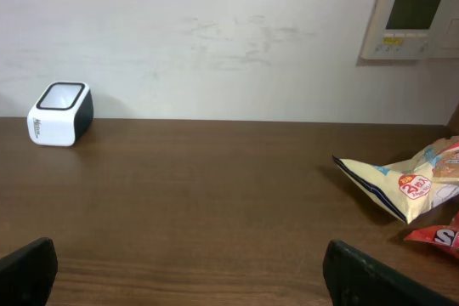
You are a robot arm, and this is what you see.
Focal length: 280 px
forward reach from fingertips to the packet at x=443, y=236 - 15.9 centimeters
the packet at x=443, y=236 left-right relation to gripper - right
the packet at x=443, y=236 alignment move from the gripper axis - 27.1 centimeters to the right, then 13.3 centimeters down
